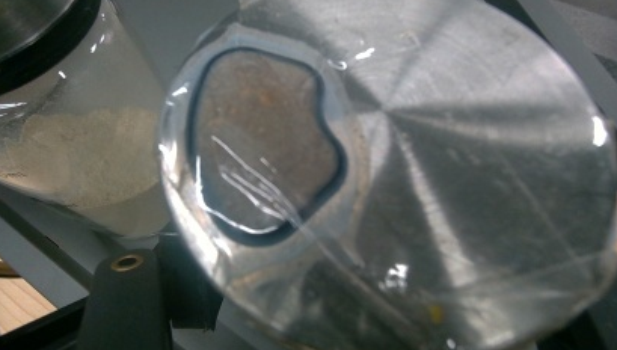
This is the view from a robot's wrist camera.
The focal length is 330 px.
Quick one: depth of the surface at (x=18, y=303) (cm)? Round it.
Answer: 25 centimeters
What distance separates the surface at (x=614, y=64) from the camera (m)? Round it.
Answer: 1.27 meters
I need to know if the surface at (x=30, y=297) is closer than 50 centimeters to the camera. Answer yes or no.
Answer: yes
